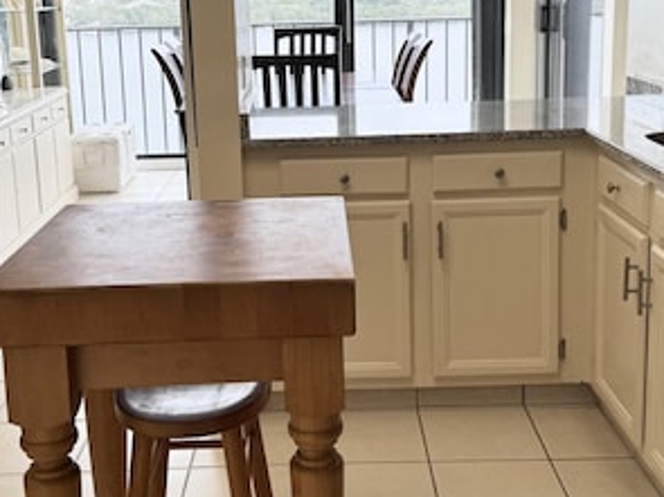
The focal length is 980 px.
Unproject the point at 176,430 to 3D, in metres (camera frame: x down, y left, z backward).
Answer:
(0.32, 0.28, -1.77)

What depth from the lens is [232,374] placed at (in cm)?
162

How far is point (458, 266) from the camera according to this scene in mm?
3067

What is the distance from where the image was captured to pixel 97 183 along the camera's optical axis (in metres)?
6.27

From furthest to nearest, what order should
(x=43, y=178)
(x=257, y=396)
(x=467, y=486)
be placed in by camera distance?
(x=43, y=178) → (x=467, y=486) → (x=257, y=396)

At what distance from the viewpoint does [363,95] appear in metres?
5.35

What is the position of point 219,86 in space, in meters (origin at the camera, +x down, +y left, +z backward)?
(-0.48, 0.33, -2.85)

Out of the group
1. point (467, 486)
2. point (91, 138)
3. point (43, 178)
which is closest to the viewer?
point (467, 486)

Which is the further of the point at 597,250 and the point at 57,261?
the point at 597,250

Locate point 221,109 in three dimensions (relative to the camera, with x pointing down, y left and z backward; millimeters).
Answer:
(-414, 327, -2862)

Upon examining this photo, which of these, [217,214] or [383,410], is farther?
[383,410]

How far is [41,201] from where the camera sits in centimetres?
509

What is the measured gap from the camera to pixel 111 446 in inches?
84.1

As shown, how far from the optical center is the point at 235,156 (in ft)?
9.56

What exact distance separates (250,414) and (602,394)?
1585mm

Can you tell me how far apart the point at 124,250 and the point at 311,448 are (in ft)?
1.55

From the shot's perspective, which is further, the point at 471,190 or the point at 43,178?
the point at 43,178

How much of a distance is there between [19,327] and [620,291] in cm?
184

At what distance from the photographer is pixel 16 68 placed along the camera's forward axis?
5183 millimetres

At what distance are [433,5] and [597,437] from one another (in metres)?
4.80

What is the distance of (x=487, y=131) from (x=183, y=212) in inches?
49.3

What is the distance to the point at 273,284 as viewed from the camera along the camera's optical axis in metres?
1.54

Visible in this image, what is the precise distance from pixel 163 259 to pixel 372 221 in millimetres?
1408
